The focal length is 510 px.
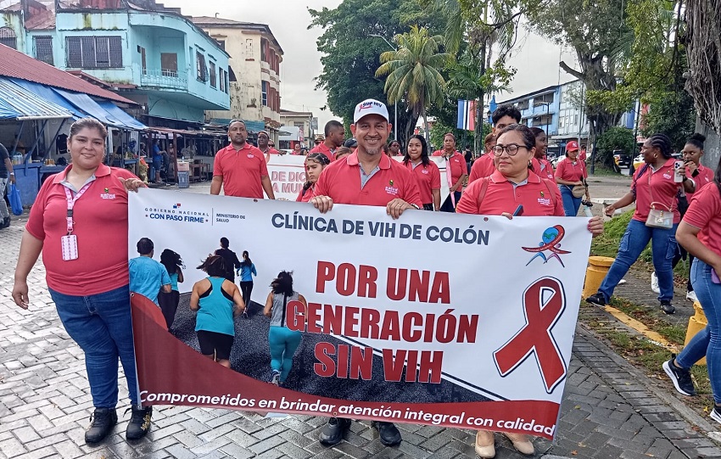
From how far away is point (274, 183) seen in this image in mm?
10234

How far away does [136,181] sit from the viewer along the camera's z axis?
3.08 meters

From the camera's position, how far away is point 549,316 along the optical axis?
298cm

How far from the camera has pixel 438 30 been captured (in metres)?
41.7

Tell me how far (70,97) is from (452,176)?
49.5ft

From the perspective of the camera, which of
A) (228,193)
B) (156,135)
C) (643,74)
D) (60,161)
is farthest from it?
(156,135)

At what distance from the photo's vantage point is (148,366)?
10.3 feet

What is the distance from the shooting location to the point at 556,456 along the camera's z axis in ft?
10.4

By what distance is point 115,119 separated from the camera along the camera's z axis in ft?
65.4

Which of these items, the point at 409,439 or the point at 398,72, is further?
the point at 398,72

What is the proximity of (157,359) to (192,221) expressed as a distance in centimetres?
87

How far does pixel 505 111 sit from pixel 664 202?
229cm

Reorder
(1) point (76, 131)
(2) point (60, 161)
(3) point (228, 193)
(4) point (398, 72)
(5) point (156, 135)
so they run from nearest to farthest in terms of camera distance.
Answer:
(1) point (76, 131), (3) point (228, 193), (2) point (60, 161), (5) point (156, 135), (4) point (398, 72)

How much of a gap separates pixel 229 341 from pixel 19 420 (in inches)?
67.8

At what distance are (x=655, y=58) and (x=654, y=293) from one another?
4.38 meters

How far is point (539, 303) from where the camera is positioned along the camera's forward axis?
2.98m

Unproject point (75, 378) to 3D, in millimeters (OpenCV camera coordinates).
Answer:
(-2321, 1218, 4176)

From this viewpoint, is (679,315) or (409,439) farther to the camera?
(679,315)

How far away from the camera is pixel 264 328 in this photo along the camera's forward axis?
3.07 meters

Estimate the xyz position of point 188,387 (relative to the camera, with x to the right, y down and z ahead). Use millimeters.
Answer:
(-1048, 963, 3125)

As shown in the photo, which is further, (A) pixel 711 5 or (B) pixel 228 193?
(B) pixel 228 193

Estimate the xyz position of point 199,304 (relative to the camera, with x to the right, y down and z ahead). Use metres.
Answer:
(-0.97, 0.45, 3.08)

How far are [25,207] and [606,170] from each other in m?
35.7
